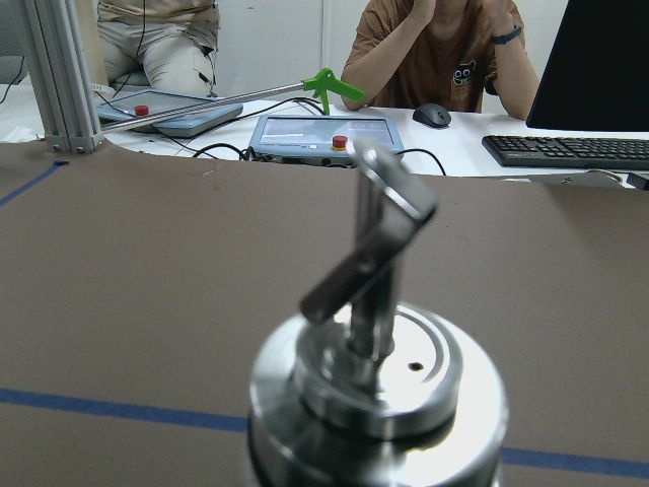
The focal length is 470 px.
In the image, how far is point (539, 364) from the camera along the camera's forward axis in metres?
0.326

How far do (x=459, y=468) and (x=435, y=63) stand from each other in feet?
4.382

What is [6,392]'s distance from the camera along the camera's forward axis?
28.9cm

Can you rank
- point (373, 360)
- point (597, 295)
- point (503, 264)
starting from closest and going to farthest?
point (373, 360), point (597, 295), point (503, 264)

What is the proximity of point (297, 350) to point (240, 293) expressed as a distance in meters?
0.298

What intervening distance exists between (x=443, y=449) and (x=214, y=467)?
0.206m

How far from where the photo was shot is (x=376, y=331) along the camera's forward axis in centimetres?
8.8

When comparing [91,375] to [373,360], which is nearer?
[373,360]

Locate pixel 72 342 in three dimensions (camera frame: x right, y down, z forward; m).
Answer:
(-0.177, 0.070, 0.327)

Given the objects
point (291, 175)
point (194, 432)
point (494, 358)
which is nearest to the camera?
point (194, 432)

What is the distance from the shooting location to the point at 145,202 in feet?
1.678

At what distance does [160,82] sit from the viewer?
1.369 metres

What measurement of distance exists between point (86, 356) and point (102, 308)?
5.1cm

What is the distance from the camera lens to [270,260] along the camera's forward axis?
0.426 m

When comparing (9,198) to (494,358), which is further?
(9,198)

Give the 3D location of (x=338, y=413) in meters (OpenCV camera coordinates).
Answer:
(0.002, 0.030, 0.083)

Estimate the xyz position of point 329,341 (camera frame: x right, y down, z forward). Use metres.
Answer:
(0.001, 0.020, 0.094)

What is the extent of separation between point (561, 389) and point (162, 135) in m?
0.908

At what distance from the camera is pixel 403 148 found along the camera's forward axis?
0.898 meters

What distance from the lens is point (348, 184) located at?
0.575 meters

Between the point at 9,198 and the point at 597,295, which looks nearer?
the point at 597,295

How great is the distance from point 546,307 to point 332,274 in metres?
0.350

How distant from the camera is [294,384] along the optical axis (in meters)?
0.091
